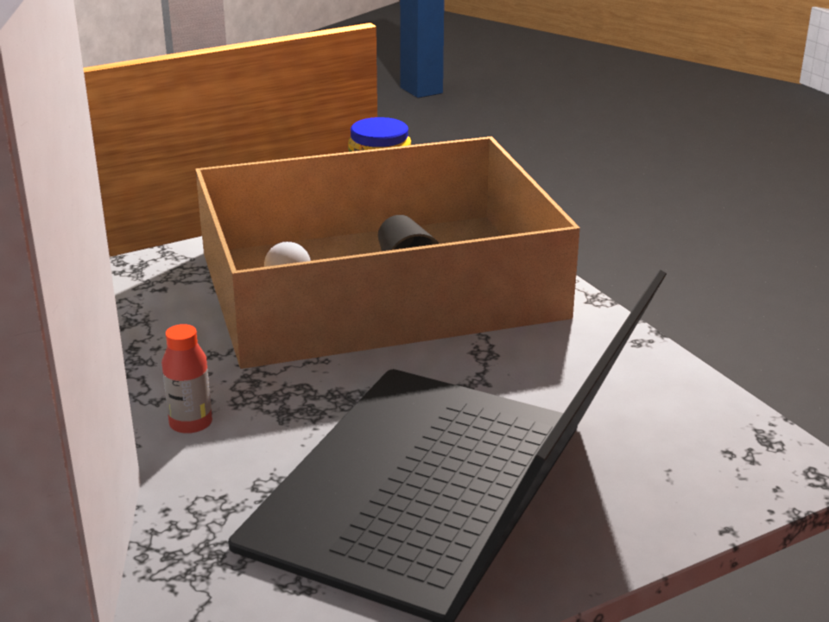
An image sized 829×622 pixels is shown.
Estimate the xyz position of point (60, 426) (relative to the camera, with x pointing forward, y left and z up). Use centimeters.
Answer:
(84.4, 24.9, -8.1)

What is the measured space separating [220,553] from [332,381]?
0.29 meters

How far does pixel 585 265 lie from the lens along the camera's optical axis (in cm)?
304.2

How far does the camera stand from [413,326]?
1371mm

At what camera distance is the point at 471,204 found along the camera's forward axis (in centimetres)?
165.8

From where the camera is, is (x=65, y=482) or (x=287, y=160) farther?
(x=287, y=160)

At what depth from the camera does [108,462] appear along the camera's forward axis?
995mm

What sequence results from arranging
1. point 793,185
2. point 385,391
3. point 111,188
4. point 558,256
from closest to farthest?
point 385,391
point 558,256
point 111,188
point 793,185

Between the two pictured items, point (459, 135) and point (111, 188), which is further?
point (459, 135)

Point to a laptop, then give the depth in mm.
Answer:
(418,488), 1126 mm

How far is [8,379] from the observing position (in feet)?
2.67

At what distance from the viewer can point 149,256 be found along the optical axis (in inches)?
62.02

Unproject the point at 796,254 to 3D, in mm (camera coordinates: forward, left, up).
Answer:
(3098, -989, 146)

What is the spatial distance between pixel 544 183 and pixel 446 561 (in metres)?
2.56

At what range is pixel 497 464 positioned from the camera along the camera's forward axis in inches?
45.57

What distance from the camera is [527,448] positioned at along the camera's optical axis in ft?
3.87

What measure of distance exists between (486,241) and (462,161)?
0.30 m

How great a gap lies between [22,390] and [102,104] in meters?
0.97
